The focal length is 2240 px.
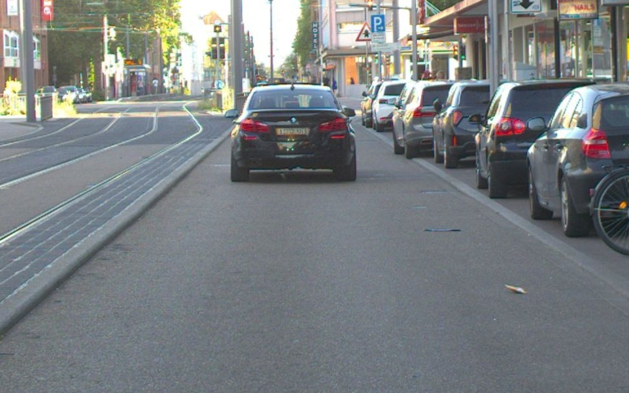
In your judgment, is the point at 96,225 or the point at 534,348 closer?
the point at 534,348

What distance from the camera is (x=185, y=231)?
23.3 m

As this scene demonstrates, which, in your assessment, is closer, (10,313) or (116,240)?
(10,313)

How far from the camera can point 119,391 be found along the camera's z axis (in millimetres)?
11360

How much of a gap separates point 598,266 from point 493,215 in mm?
7317

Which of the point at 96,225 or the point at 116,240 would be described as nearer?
the point at 116,240

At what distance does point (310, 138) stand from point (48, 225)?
9193mm

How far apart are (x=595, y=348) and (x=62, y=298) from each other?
14.1 ft

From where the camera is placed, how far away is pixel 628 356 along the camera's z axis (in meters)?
12.7

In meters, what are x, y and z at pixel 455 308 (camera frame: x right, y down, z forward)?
(0.96, 0.76, 15.31)

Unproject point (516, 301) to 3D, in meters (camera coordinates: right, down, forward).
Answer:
(1.41, 0.73, 15.72)

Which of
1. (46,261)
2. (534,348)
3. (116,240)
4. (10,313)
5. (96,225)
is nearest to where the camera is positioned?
(534,348)

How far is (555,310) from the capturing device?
15207 mm

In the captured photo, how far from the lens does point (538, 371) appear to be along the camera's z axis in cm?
1201

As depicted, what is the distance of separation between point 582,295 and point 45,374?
17.8ft

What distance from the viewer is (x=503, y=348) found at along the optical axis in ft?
42.8

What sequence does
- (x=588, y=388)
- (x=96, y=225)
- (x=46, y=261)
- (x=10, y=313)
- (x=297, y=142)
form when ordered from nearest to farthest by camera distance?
(x=588, y=388) → (x=10, y=313) → (x=46, y=261) → (x=96, y=225) → (x=297, y=142)

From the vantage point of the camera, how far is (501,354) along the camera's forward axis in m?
12.6

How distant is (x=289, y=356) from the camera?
41.6 feet

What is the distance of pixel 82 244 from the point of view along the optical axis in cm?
2014

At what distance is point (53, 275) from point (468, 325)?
4.14 meters

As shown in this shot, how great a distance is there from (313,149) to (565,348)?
19.4 meters

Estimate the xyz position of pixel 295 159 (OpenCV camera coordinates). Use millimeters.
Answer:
(-273, -529, 32395)
